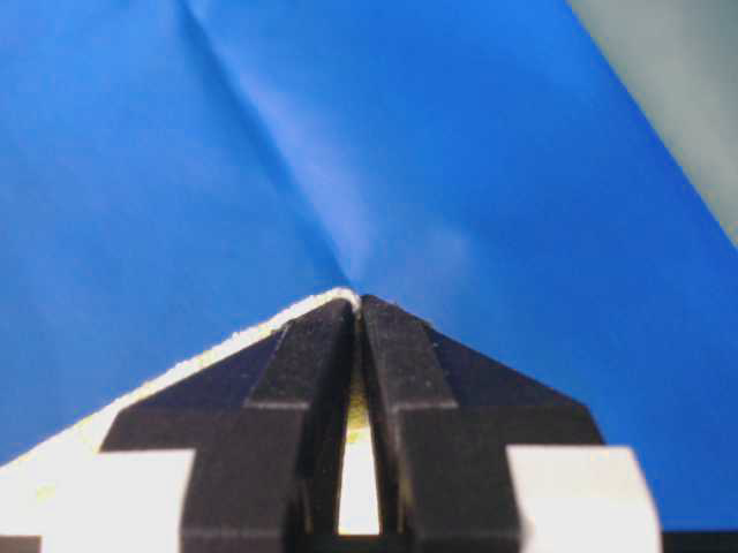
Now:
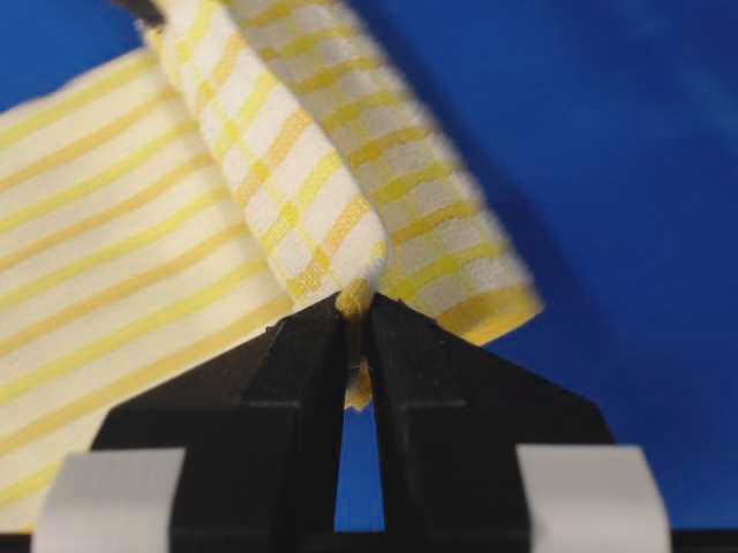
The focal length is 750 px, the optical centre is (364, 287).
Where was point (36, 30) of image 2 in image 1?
out of view
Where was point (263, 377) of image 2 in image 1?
on the gripper
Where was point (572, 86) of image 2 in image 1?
hidden
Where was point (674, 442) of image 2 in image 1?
out of view
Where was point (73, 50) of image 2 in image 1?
out of view
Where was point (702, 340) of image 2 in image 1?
out of view
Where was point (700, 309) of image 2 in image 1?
out of view
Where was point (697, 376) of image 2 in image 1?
out of view
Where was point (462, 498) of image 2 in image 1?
on the gripper
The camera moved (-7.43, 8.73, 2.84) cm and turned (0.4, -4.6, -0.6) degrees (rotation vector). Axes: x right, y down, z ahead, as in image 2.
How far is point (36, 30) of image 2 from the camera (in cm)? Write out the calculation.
Match in image 1: out of view, so can't triangulate
Estimated depth ≈ 27.1 cm
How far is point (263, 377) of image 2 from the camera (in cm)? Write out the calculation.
Match in image 1: it moves with the camera, so can't triangulate
Estimated depth ≈ 9.8 cm
